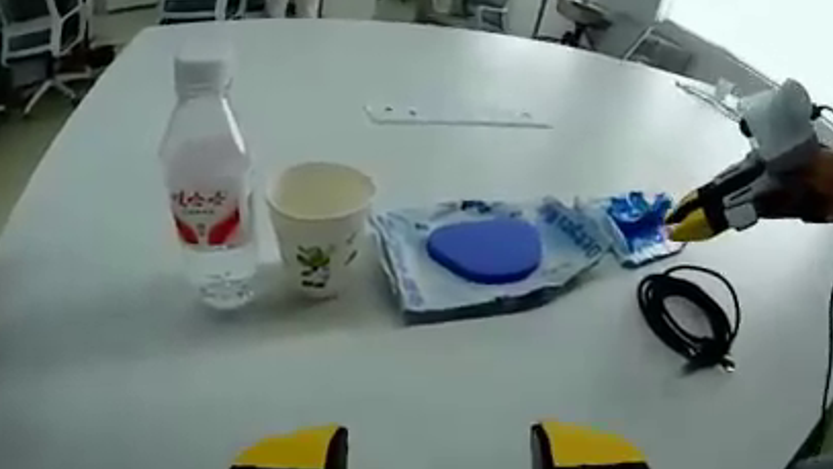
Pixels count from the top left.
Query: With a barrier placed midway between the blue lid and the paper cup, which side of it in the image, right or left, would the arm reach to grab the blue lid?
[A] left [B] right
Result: B
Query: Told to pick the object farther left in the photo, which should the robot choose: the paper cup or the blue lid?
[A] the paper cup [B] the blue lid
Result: A
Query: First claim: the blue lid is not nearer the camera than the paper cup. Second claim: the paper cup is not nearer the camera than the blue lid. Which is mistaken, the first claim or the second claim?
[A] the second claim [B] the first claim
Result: A
